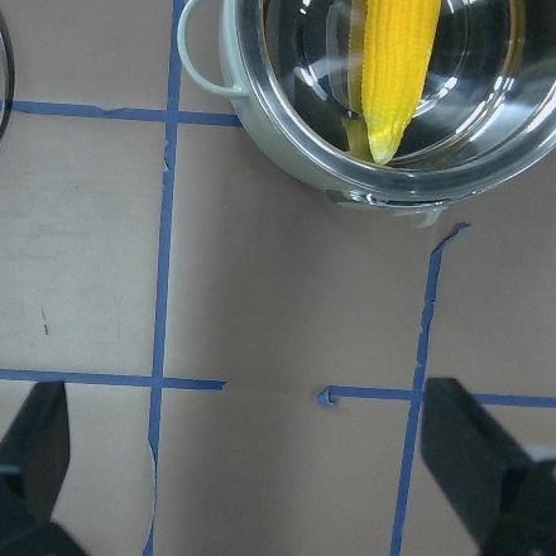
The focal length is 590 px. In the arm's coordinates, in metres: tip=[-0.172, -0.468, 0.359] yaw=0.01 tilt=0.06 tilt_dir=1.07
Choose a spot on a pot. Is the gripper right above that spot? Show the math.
Pot: at (509, 86)
Where the gripper would land: (211, 234)
Gap right in the picture ≈ 0.220 m
Gap up in the picture ≈ 0.114 m
Picture right, in the arm's axes = (cos(yaw), sin(yaw)) = (cos(0.01), sin(0.01)) = (1.000, 0.010)
Picture up, in the arm's axes = (-sin(yaw), cos(yaw)) = (-0.010, 1.000)
Move = gap right × picture right + gap up × picture up = 0.220 × (1.000, 0.010) + 0.114 × (-0.010, 1.000) = (0.219, 0.116) m
New position = tip + move = (-0.172, -0.468) + (0.219, 0.116) = (0.047, -0.352) m
Distance to move = √(0.219² + 0.116²) = 0.248 m
Lined up (within 0.02 m)? 0.248 ≥ 0.02, so no
